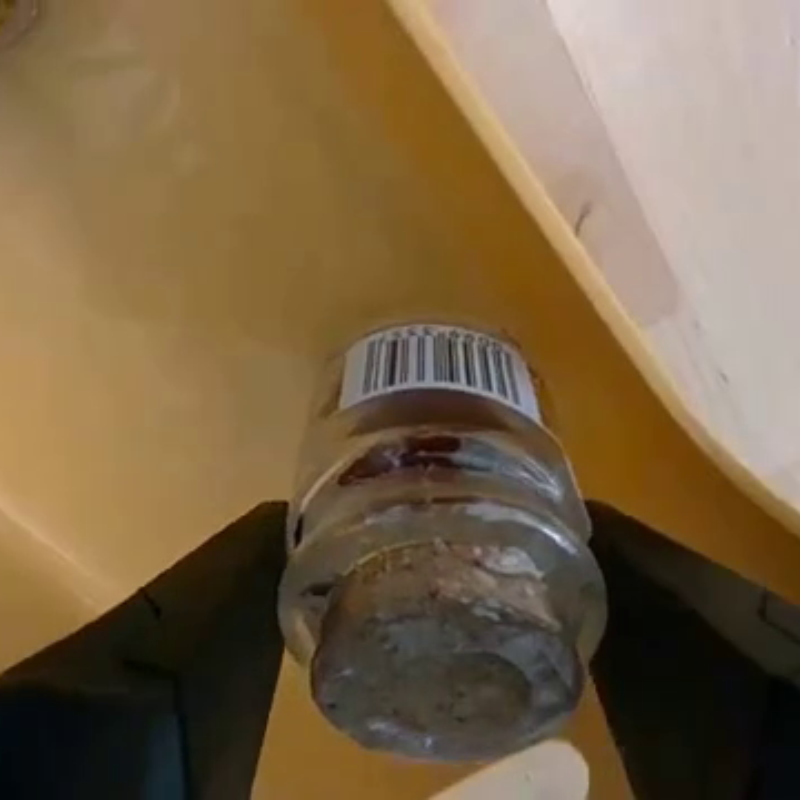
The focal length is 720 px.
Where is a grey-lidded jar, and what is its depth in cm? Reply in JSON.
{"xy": [443, 585], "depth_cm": 7.4}
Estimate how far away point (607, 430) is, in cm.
15.7
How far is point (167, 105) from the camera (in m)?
0.125
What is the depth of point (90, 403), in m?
0.147
